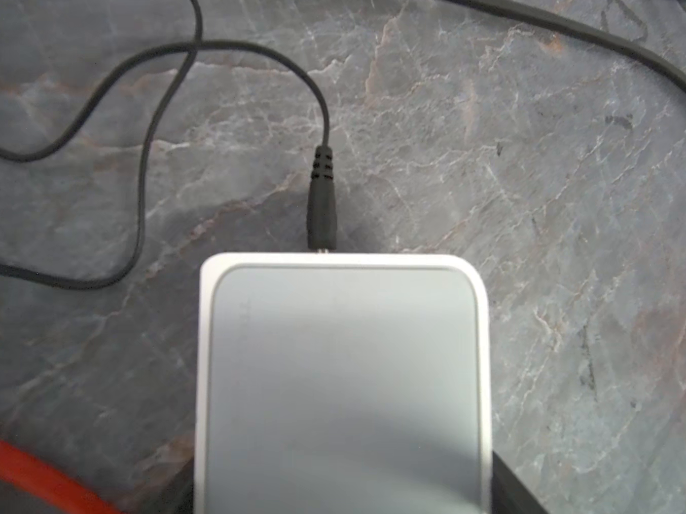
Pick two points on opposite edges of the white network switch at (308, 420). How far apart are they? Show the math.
Actual size ≈ 6.6 cm
Edges: (196, 420), (491, 420)
Size in pixels = 491 − 196 = 295 px
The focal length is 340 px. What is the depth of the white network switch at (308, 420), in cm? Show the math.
Distance from the camera = focal length × actual size ÷ size in pixels = 340 × 6.6 ÷ 295 = 7.6 cm
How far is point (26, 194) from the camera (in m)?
0.09
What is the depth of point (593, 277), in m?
0.18
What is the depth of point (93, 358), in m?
0.09
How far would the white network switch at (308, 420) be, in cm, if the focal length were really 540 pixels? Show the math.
Distance from the camera = focal length × actual size ÷ size in pixels = 540 × 6.6 ÷ 295 = 12.1 cm
